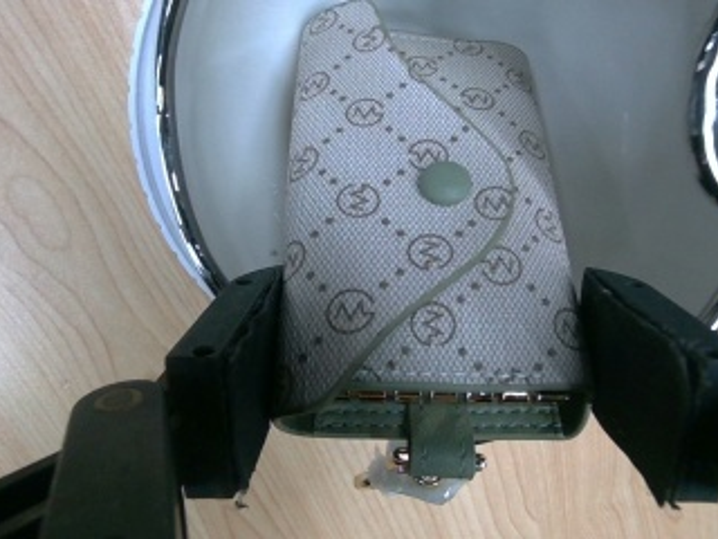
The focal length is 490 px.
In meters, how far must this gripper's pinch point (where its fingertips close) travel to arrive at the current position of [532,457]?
0.17

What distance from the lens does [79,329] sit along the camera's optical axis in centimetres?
17.0

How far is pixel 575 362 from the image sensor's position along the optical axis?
3.21 inches

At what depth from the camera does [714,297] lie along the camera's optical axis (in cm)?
9.6

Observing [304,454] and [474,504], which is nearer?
[304,454]

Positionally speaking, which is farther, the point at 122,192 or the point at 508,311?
the point at 122,192

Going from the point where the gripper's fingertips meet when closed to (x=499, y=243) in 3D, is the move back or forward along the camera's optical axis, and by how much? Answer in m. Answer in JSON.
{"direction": "back", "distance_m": 0.027}

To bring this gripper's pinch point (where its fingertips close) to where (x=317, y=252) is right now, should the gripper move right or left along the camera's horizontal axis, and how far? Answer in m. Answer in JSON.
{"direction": "left", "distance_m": 0.023}

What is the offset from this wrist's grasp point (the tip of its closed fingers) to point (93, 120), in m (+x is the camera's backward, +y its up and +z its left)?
(-0.042, 0.052, 0.097)

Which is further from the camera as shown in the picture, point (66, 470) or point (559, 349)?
point (559, 349)

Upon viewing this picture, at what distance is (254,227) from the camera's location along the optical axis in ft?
0.32

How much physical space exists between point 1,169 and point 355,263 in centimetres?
13.0

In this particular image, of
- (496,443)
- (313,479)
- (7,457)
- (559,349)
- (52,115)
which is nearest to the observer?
(559,349)

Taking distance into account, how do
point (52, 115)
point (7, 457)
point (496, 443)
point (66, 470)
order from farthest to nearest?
point (496, 443)
point (7, 457)
point (52, 115)
point (66, 470)

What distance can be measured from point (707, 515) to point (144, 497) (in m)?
0.37

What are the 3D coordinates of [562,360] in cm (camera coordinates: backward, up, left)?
(-8.1, -1.5, -3.5)

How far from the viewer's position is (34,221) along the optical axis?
6.21 inches

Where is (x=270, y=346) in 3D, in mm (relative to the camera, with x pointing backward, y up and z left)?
(-83, -13, 15)

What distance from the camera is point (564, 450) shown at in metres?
0.24

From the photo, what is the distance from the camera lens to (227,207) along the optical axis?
0.306 ft

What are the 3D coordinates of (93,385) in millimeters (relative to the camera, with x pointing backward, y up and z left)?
(-177, -41, 93)

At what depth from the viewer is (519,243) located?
0.09 m

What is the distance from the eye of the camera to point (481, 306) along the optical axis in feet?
0.27

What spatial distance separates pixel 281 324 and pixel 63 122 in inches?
4.48

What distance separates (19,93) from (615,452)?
0.30 metres

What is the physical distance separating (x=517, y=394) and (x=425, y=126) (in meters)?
0.05

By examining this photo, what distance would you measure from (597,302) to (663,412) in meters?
0.02
